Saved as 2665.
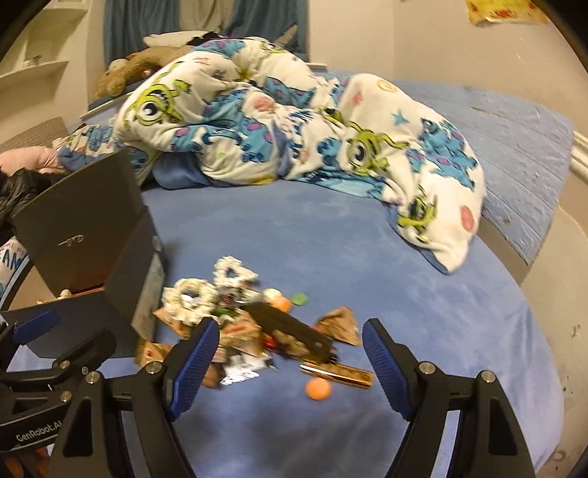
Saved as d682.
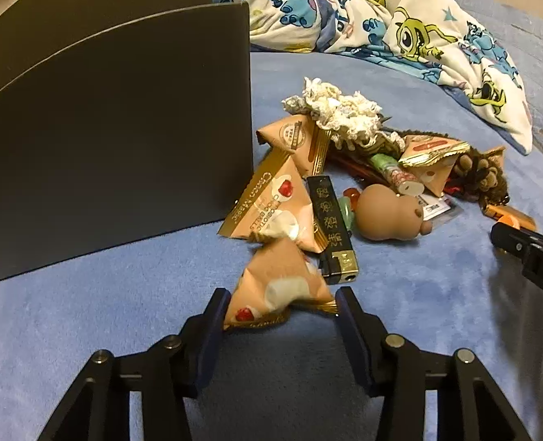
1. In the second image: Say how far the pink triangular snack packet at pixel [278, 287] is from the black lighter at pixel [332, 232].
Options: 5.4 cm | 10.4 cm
5.4 cm
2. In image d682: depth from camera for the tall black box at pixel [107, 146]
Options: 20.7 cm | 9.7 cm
9.7 cm
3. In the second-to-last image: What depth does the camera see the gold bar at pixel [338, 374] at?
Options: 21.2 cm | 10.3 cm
21.2 cm
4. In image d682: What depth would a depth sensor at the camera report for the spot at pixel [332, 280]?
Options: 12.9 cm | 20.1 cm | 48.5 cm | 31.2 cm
12.9 cm
